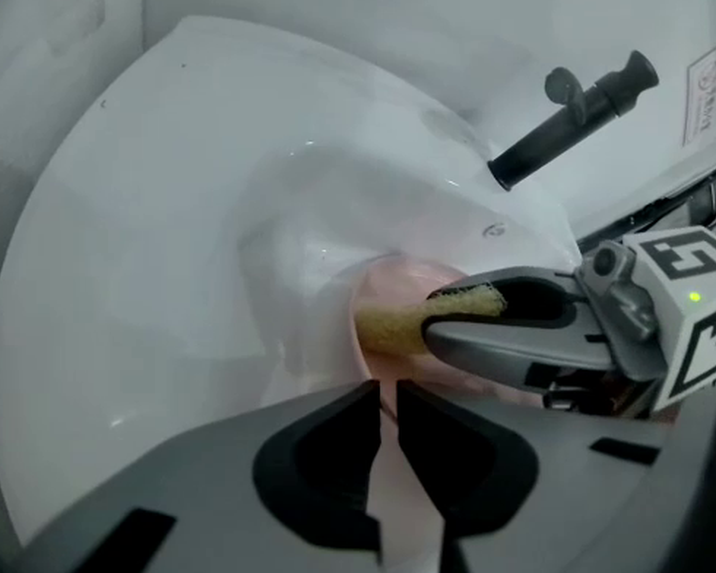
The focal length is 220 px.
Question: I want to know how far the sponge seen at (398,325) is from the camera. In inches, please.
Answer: 5.6 in

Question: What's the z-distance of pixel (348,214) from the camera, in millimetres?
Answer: 175 mm

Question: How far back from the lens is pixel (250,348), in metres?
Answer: 0.146 m

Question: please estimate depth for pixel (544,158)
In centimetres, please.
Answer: 16.7 cm

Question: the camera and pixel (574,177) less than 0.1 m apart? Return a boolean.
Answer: false

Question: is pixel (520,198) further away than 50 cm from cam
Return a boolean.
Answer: false

